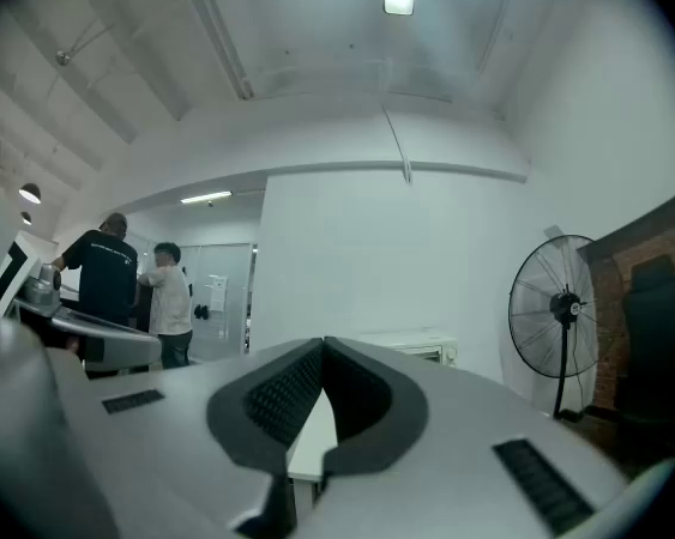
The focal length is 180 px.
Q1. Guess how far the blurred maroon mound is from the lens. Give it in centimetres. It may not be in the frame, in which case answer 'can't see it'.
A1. can't see it

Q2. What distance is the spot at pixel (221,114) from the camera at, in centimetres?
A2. 133 centimetres

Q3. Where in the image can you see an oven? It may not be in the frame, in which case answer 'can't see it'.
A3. (426,344)

